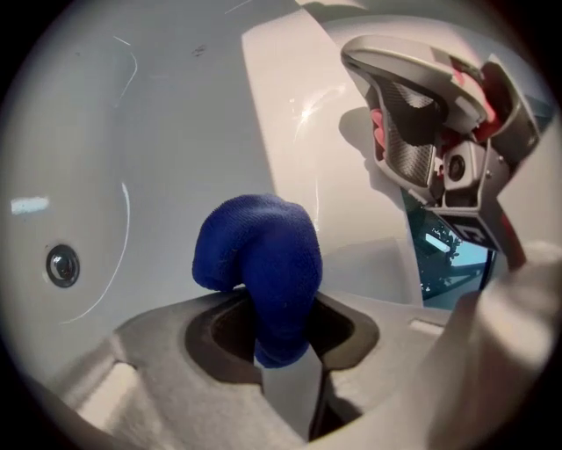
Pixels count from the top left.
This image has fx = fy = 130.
Measured from the camera, the blue cloth located at <264, 264> is 73 mm away.
The segment joining the spot at pixel <263, 214> and the blue cloth located at <264, 264> has a length of 28 mm.
Seen from the camera, the spot at pixel <295, 327> lies at a depth of 79 mm.
The estimated depth of the spot at pixel <200, 269> from the camera is 77 mm.
The depth at the spot at pixel <277, 314> is 77 mm.
Relative to the camera, the spot at pixel <263, 214> sits at a depth of 71 mm.
The Euclidean distance from the spot at pixel <277, 314> to the spot at pixel <252, 282> measures 28 mm.
